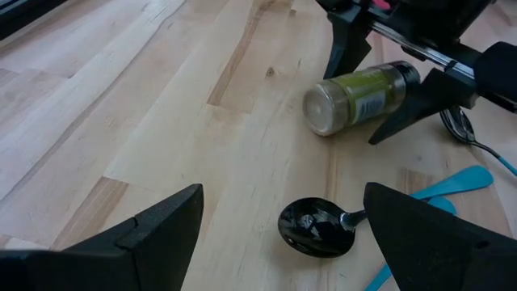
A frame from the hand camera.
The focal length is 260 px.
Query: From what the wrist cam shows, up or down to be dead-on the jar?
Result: Up, in the camera frame.
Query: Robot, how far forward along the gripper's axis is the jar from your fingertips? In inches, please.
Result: 4.3 inches more.
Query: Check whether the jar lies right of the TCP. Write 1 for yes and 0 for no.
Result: 1
